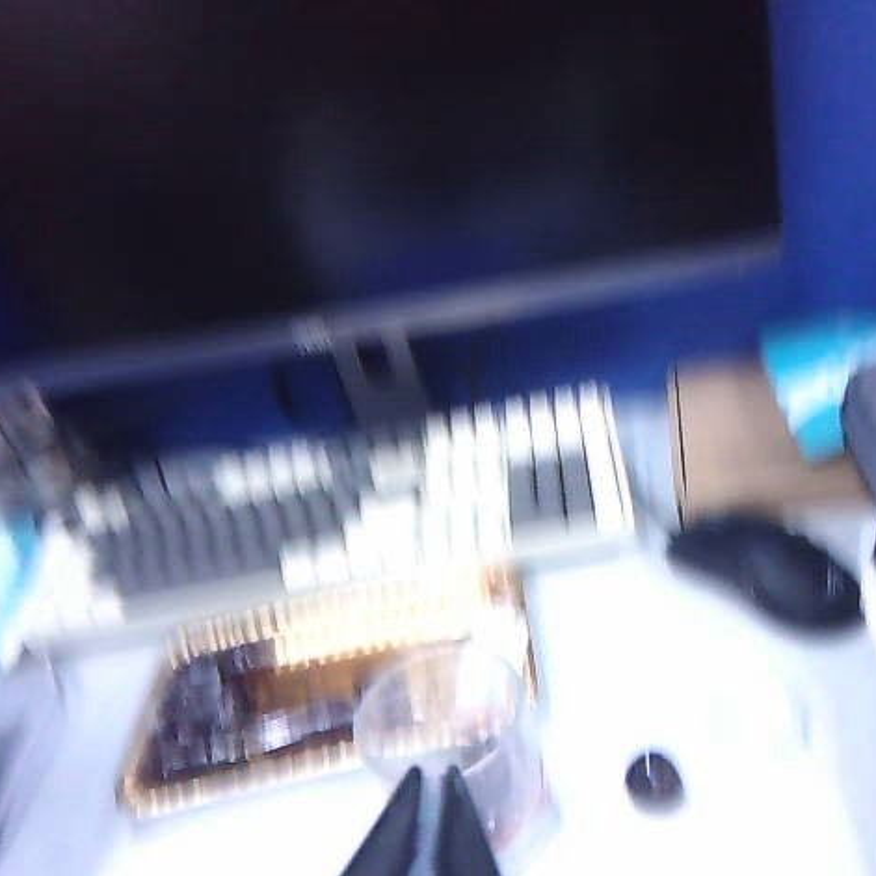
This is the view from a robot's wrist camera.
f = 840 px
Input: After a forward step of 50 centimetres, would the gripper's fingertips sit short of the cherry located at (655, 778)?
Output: nope
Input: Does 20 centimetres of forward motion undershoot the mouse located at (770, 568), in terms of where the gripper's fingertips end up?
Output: yep
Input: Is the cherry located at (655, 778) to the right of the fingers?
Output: yep
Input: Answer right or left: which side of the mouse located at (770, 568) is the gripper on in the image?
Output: left
